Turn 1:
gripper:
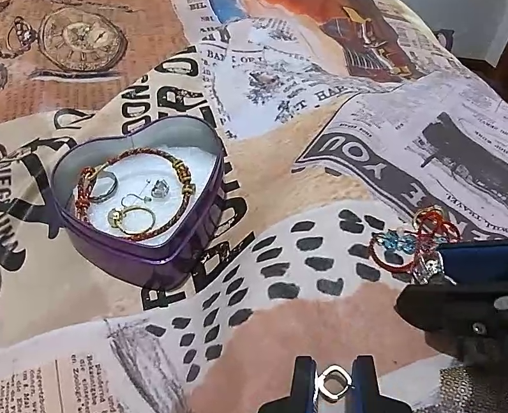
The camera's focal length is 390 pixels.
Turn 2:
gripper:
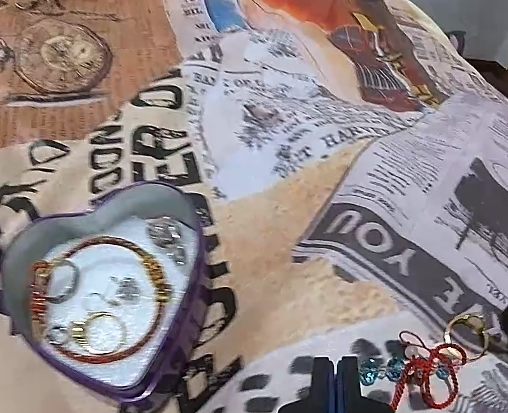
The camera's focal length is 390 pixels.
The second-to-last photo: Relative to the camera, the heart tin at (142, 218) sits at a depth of 7.9 inches.
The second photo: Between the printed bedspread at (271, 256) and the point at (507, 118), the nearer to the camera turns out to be the printed bedspread at (271, 256).
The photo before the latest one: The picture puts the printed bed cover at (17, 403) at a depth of 5.5 inches.
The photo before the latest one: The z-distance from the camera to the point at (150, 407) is 5.7 inches.
